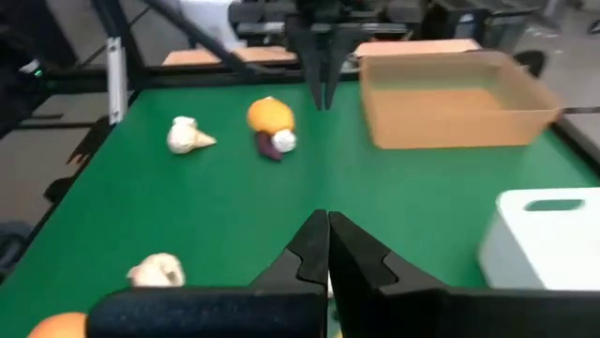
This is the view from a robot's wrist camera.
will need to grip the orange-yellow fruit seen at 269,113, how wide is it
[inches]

2.6in

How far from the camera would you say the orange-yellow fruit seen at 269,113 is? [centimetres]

45.4cm

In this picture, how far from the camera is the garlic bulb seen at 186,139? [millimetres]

451mm

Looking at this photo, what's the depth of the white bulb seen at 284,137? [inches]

17.4in

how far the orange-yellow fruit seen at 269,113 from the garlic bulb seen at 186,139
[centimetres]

13.1cm

